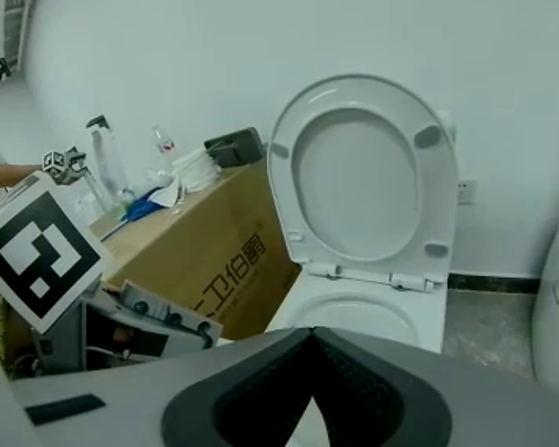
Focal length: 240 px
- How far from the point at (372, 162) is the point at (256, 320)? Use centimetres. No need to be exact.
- 62 cm
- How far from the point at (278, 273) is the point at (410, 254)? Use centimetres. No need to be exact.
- 53 cm
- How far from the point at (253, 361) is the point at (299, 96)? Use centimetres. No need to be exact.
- 41 cm
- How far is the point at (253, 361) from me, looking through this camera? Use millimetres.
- 78 mm
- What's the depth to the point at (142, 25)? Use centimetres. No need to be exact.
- 77 cm
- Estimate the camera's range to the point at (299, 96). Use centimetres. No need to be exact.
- 38 cm
